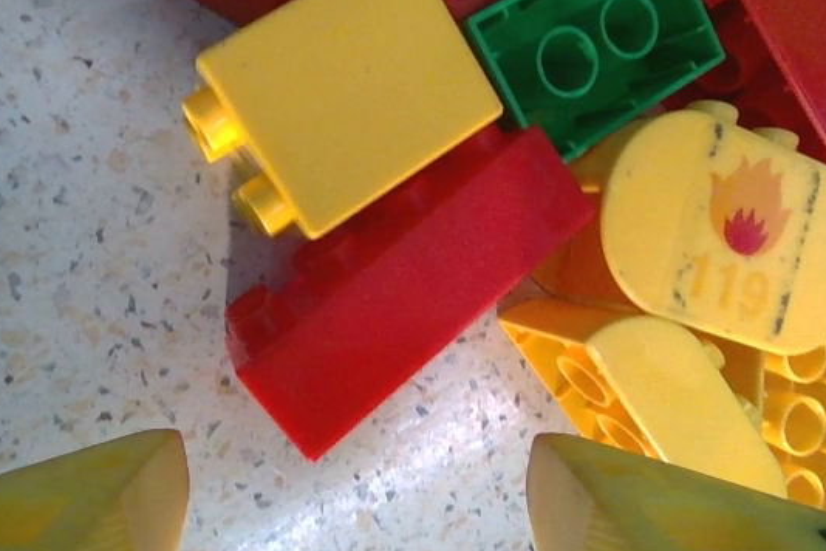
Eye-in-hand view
A person stands opposite the camera, facing it. Is 'reach left from the yellow lego at 356,82' the right advice for getting the green brick at 587,47? yes
If the image were rotated 180 degrees, which side of the yellow lego at 356,82 would the green brick at 587,47 be on, left or right? left
